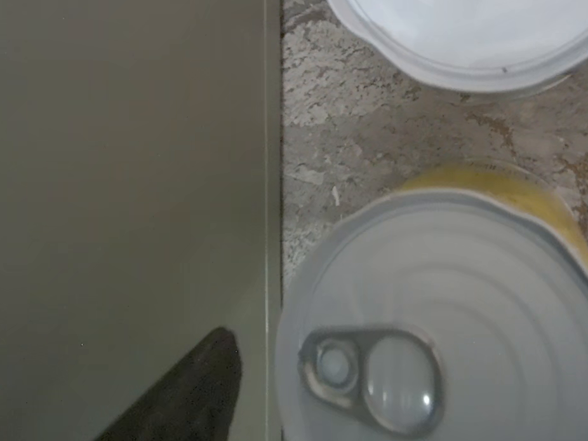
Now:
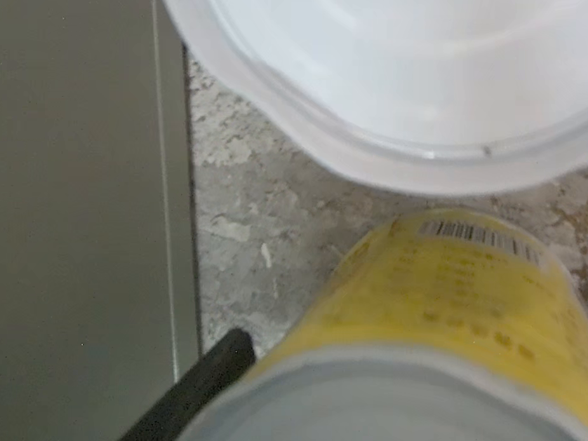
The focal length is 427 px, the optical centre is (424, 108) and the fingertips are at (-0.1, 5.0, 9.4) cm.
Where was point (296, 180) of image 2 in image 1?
[361, 137]
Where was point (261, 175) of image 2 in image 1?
[335, 133]
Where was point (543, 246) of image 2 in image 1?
[550, 188]
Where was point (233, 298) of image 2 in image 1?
[308, 230]
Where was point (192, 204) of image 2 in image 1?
[280, 154]
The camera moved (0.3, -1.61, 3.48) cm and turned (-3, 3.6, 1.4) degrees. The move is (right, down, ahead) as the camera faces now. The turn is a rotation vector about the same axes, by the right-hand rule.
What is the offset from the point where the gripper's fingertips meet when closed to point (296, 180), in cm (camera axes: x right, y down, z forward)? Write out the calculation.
Match in image 1: (361, 137)
Lens distortion: small
Without the rotation = (361, 137) rotated by (3, -3.6, -1.4) degrees = (334, 117)
Parallax in y = 117 - 180 = -63 px
Pixels from centre = 117 - 108 = 9 px
Depth = (focal length * move down - pixels from centre * move ahead) / parallax = (427 * (-1.61) - 9 * 3.48) / (-63) = (-687.47 - 31.32) / (-63) = -718.79 / (-63) = 11.4 cm
Right of the camera = (x - centre x) * depth / focal length = (296 - 424) * 11.4 / 427 = -3.4 cm
Down from the camera = (y - centre y) * depth / focal length = (180 - 108) * 11.4 / 427 = 1.9 cm
Offset = (right, down, depth) - fingertips = (-3.4, 1.9, 11.4) - (-0.1, 5.0, 9.4) = (-3.3, -3.1, 2.0) cm
Between the fingers? no
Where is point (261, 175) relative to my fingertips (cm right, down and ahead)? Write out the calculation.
Match in image 1: (335, 133)
Lens distortion: small
Without the rotation = (335, 133) rotated by (3, -3.6, -1.4) degrees = (307, 113)
Parallax in y = 113 - 175 = -62 px
Pixels from centre = 113 - 108 = 5 px
Depth = (focal length * move down - pixels from centre * move ahead) / parallax = (427 * (-1.61) - 5 * 3.48) / (-62) = (-687.47 - 17.4) / (-62) = -704.87 / (-62) = 11.4 cm
Right of the camera = (x - centre x) * depth / focal length = (261 - 424) * 11.4 / 427 = -4.4 cm
Down from the camera = (y - centre y) * depth / focal length = (175 - 108) * 11.4 / 427 = 1.8 cm
Offset = (right, down, depth) - fingertips = (-4.4, 1.8, 11.4) - (-0.1, 5.0, 9.4) = (-4.3, -3.2, 2.0) cm
Between the fingers? no
